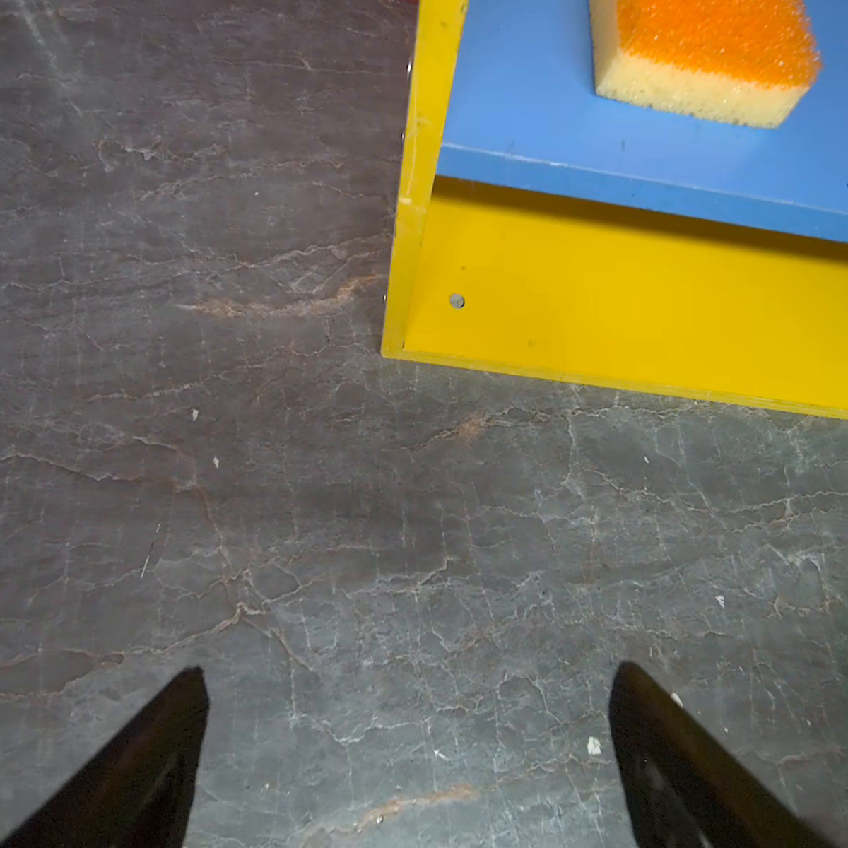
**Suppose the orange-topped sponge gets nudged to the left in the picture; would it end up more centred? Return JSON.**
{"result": "yes"}

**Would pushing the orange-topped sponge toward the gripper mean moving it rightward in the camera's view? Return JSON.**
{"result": "no"}

